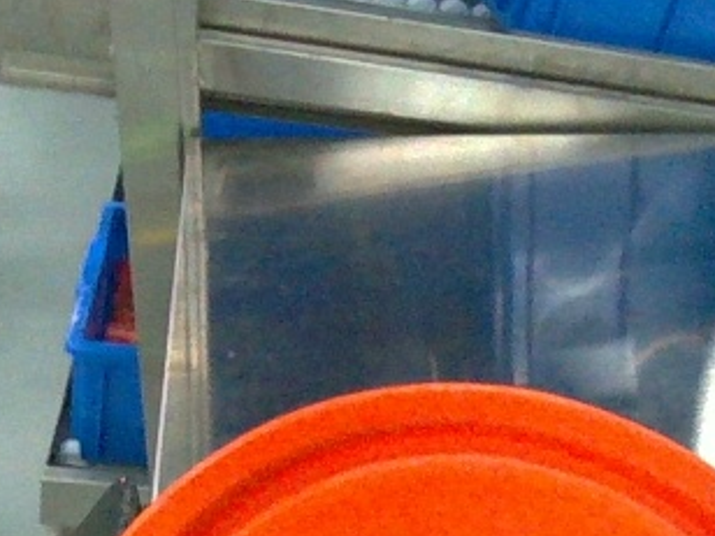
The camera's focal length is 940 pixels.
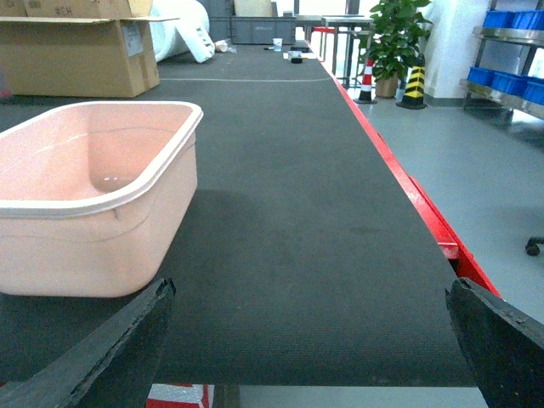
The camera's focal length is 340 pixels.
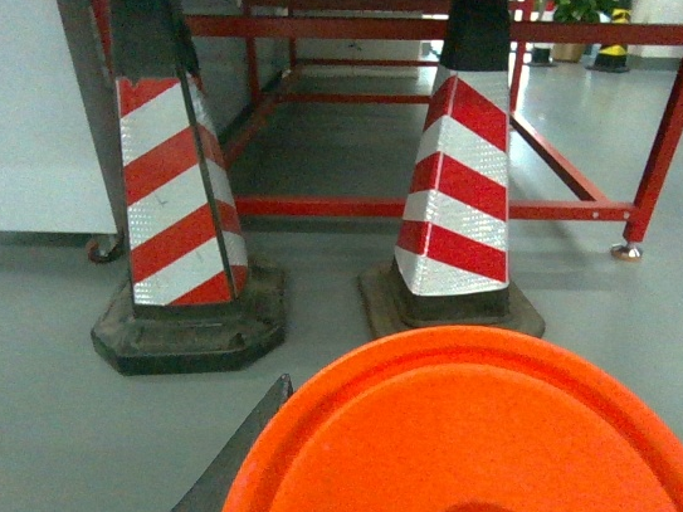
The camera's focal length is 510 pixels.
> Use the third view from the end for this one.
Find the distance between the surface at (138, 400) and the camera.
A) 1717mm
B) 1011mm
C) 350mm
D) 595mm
B) 1011mm
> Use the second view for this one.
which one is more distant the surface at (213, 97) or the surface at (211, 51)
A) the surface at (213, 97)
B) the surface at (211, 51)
B) the surface at (211, 51)
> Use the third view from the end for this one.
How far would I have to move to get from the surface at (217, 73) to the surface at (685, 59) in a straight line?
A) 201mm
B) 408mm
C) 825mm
B) 408mm
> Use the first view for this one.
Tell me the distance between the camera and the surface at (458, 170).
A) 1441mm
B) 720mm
B) 720mm
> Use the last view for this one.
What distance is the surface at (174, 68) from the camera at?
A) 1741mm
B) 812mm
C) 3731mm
B) 812mm
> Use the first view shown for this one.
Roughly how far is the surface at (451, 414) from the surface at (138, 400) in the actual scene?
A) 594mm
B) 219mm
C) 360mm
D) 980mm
D) 980mm
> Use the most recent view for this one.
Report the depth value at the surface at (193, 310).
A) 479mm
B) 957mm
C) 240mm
B) 957mm
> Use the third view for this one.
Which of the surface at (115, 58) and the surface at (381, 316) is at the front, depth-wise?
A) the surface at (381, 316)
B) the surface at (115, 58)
B) the surface at (115, 58)
